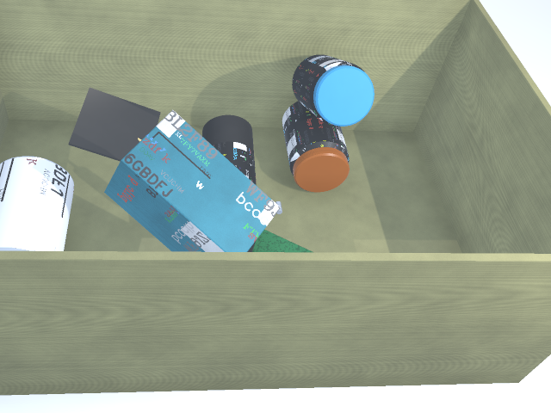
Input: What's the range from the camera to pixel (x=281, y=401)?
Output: 54.8 centimeters.
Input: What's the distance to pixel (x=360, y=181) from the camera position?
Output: 76.6 centimeters.
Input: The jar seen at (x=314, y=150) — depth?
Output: 68.8 centimeters.
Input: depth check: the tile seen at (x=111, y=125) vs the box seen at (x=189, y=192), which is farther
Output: The tile.
